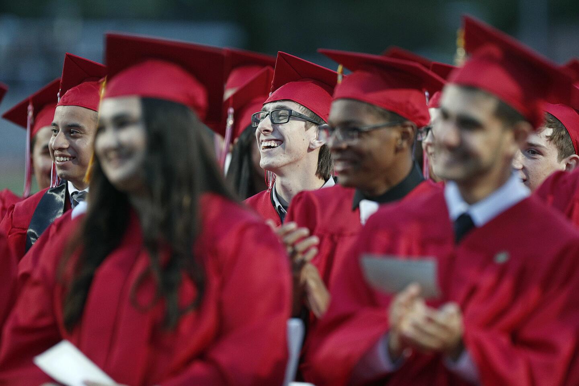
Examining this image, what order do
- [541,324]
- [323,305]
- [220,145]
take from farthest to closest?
[220,145] > [323,305] > [541,324]

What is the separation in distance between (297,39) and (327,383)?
66.5 metres

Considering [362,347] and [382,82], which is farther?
[382,82]

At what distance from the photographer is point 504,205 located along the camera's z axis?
5742mm

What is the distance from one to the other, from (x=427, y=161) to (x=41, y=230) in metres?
2.43

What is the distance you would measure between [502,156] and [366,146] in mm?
1553

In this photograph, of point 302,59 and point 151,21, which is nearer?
point 302,59

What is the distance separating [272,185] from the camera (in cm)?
1070

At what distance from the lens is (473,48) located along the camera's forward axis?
6219mm

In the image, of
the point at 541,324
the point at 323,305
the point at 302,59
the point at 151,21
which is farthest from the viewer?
the point at 151,21

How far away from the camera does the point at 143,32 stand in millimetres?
63625

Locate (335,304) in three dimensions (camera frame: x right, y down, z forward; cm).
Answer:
(16, 40, 602)

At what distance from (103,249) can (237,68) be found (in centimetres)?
831

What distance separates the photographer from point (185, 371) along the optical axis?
5520 millimetres

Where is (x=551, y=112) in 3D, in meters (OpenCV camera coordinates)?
(1.58, -0.48, 10.16)

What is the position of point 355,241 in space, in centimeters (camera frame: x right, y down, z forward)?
(25, 18, 625)

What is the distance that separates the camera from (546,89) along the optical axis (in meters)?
5.98

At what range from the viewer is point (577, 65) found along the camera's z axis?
10.1 meters

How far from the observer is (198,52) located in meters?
6.18

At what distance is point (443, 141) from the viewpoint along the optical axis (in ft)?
18.6

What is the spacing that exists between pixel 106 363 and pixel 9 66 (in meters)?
54.8

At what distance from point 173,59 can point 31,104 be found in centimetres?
686

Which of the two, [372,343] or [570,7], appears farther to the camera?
[570,7]
